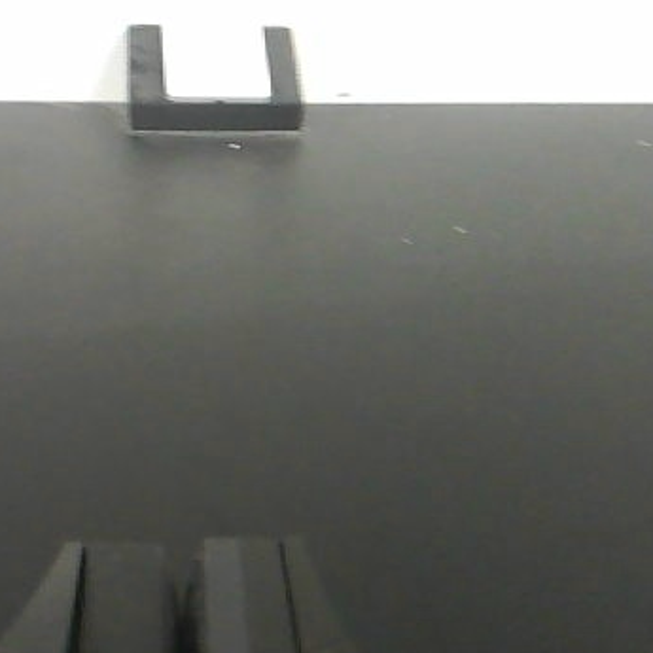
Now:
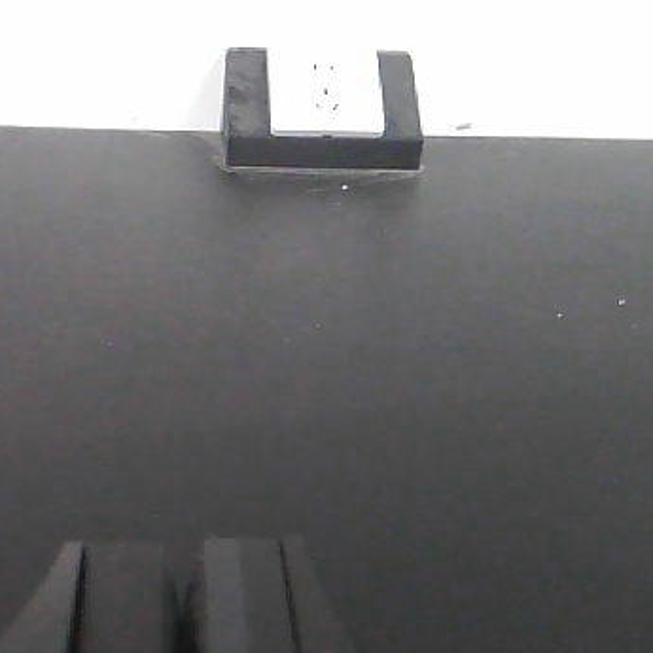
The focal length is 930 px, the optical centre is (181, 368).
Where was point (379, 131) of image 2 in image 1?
[266, 97]
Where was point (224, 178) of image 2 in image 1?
[130, 141]
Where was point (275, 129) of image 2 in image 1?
[172, 96]
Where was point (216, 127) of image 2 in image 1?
[120, 96]
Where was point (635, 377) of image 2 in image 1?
[463, 284]
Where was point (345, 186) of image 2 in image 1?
[238, 146]
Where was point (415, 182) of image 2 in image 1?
[299, 141]
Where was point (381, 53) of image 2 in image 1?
[266, 29]
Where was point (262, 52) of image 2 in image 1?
[157, 28]
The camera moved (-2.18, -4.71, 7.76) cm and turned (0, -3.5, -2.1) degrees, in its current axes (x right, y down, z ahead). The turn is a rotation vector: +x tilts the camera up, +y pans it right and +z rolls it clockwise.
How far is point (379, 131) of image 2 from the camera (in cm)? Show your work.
Match in image 1: (266, 97)
Lens distortion: small
Without the rotation = (266, 97) rotated by (0, 3.5, 2.1) degrees = (334, 99)
Disparity in x = 334 − 379 = -45 px
Pixels from centre = 334 − 181 = 153 px
Depth = (focal length × move right − pixels from centre × move ahead) ÷ disparity = (930 × (-2.18) − 153 × 7.76) ÷ (-45) = (-2027.4 − 1187.28) ÷ (-45) = -3214.68 ÷ (-45) = 71.4 cm
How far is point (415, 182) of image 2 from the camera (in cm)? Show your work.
Match in image 1: (299, 141)
Lens distortion: small
Without the rotation = (299, 141) rotated by (0, 3.5, 2.1) degrees = (366, 144)
Disparity in x = 366 − 415 = -49 px
Pixels from centre = 366 − 181 = 185 px
Depth = (focal length × move right − pixels from centre × move ahead) ÷ disparity = (930 × (-2.18) − 185 × 7.76) ÷ (-49) = (-2027.4 − 1435.6) ÷ (-49) = -3463 ÷ (-49) = 70.7 cm
